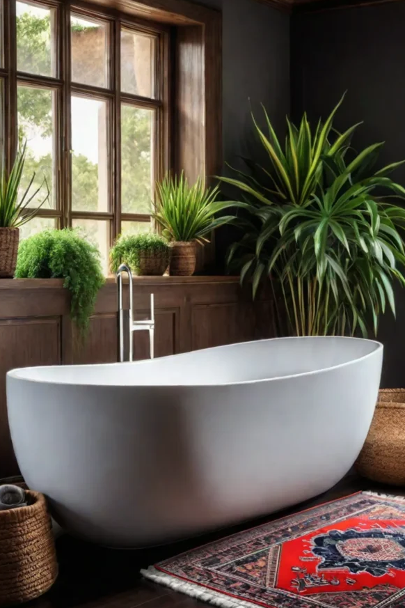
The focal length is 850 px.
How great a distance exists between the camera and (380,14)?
15.9 ft

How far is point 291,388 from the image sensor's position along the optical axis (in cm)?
299

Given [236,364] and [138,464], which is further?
[236,364]

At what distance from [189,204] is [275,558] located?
200 cm

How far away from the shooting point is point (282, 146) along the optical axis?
5.16 meters

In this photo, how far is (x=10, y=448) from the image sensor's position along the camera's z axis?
11.3 feet

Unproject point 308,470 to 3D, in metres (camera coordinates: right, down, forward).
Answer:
(0.39, 0.62, 3.18)

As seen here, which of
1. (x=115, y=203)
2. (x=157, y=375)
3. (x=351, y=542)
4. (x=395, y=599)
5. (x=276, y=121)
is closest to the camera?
(x=395, y=599)

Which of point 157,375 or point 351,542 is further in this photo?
point 157,375

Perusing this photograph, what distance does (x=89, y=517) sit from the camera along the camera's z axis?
2723mm

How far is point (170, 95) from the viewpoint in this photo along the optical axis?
4627 mm

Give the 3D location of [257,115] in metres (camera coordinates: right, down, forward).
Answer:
(0.32, -1.09, 4.93)

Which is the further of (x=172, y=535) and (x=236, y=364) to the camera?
(x=236, y=364)

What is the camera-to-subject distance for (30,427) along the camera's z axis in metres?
2.73

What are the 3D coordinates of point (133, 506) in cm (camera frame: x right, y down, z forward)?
(-22, 64, 270)

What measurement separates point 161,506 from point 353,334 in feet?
6.98

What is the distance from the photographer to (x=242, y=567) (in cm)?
270

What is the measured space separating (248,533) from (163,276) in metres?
1.46

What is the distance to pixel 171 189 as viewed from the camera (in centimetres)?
433

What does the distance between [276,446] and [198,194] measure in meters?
1.86

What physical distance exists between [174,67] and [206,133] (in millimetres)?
426

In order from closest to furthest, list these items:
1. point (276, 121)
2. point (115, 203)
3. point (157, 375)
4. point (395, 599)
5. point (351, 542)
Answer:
point (395, 599) < point (351, 542) < point (157, 375) < point (115, 203) < point (276, 121)

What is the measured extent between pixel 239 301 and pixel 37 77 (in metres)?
1.56
